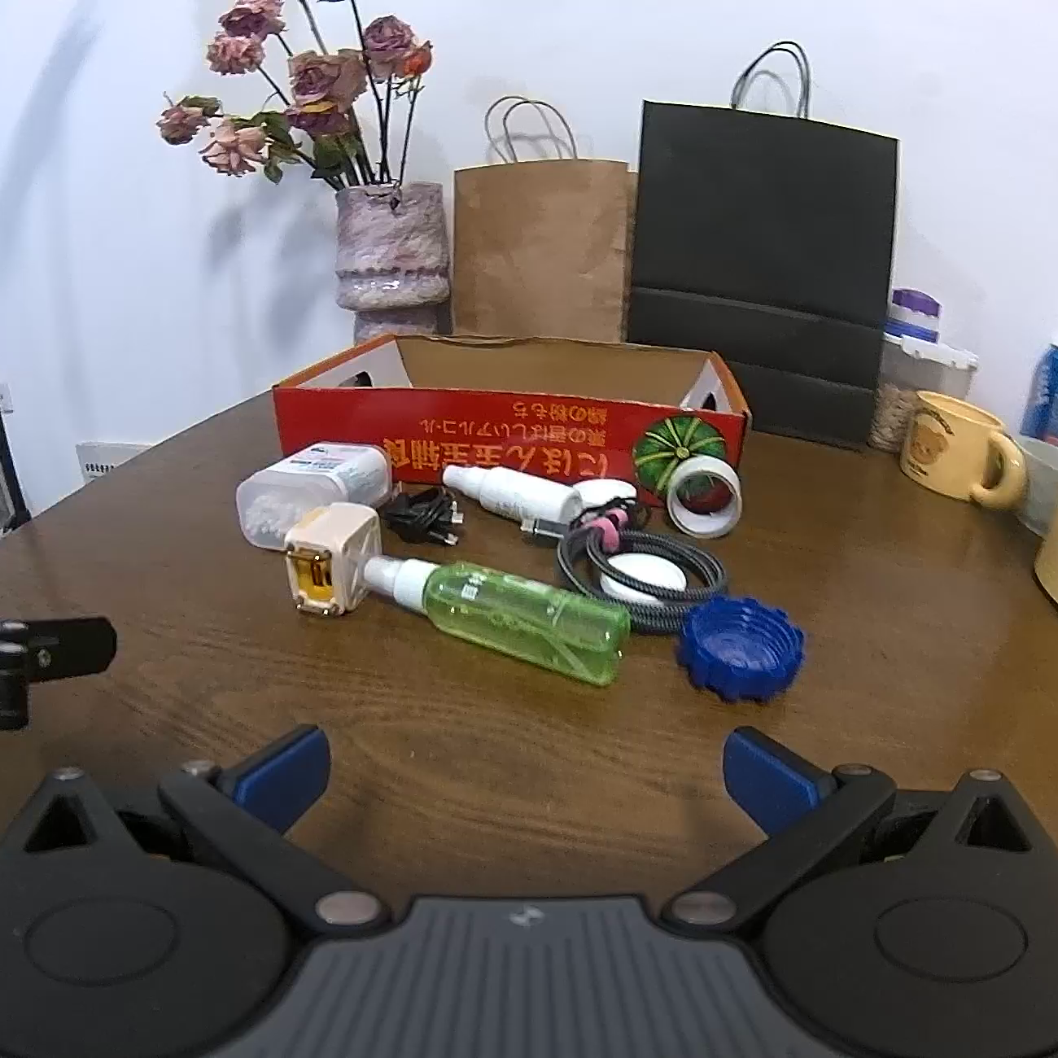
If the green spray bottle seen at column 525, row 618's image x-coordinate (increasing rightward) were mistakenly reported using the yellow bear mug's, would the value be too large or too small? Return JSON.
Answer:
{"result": "too large"}
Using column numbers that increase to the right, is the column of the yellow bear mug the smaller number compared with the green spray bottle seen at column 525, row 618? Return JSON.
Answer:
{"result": "no"}
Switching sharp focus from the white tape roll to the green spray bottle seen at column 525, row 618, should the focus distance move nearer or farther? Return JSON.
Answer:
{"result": "nearer"}
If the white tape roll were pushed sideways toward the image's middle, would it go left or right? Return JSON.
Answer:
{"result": "left"}
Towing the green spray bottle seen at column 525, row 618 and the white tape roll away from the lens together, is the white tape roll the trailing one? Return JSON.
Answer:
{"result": "no"}
